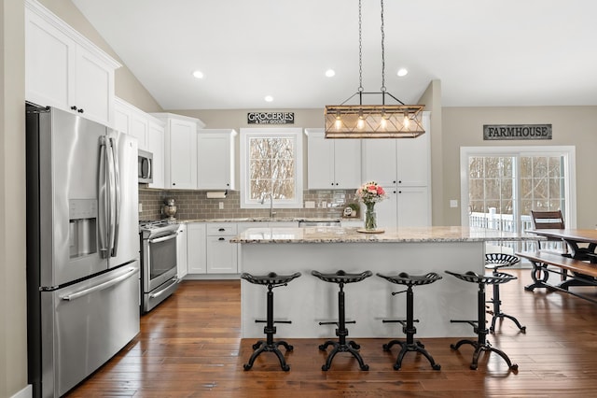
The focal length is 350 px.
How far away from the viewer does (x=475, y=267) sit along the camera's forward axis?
304 cm

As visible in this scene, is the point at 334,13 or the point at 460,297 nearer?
the point at 460,297

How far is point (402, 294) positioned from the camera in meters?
3.05

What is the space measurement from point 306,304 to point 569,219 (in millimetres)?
5063

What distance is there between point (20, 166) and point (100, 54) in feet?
5.02

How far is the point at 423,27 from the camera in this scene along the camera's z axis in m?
4.01

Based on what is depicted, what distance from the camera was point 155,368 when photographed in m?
2.53

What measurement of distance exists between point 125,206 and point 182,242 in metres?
2.22

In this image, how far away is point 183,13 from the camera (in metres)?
3.83

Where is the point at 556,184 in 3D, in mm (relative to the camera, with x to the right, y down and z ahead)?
(4250, -238, 5730)

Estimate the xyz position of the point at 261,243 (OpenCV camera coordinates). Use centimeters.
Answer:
(-31, 37, 292)

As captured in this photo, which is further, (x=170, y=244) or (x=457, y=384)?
(x=170, y=244)

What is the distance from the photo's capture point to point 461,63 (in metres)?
4.67

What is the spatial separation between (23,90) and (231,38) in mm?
2617

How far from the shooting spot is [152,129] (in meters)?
4.73

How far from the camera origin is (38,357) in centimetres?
208

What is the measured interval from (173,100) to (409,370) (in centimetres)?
499

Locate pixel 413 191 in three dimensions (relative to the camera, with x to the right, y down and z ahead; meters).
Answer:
(1.72, -0.12, 5.18)

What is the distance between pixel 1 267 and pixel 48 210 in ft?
1.25

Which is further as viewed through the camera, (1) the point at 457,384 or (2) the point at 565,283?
(2) the point at 565,283

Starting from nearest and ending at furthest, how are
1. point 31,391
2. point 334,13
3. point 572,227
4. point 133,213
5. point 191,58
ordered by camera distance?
point 31,391 < point 133,213 < point 334,13 < point 191,58 < point 572,227

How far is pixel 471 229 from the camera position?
3.41 meters

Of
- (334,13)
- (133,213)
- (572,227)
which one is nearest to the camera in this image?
(133,213)
